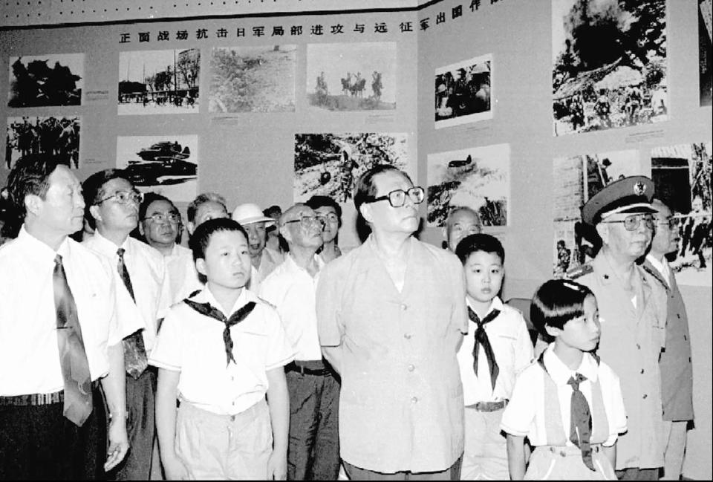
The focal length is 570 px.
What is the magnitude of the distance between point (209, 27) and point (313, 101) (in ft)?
4.41

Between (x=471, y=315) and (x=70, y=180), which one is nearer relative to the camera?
(x=70, y=180)

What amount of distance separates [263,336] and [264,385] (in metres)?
0.23

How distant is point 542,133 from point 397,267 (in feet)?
8.51

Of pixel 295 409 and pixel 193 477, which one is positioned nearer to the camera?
pixel 193 477

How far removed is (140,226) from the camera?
4.34m

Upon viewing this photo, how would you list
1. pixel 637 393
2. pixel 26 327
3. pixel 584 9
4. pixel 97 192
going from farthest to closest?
pixel 584 9 → pixel 97 192 → pixel 637 393 → pixel 26 327

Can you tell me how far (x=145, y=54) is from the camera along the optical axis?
5906 millimetres

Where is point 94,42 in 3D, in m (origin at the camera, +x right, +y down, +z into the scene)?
(-2.76, -2.09, 6.00)

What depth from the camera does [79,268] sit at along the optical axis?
2531mm

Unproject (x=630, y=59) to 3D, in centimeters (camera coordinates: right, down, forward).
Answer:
(192, -127, 397)

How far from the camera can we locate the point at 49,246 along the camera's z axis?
2.46m

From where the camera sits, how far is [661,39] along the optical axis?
3832mm

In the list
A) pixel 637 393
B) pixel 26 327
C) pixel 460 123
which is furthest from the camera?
pixel 460 123

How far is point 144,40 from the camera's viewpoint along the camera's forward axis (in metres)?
5.91

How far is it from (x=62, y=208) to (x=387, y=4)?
4027 millimetres

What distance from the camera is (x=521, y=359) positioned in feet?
9.83

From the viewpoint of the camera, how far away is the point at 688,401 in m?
3.42

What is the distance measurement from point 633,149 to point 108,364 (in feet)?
11.7

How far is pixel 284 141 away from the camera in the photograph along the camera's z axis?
5676 mm

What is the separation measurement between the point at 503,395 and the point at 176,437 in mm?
1574

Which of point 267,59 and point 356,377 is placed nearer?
point 356,377

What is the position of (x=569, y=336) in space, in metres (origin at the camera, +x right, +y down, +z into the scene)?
(0.93, 0.42, 2.49)
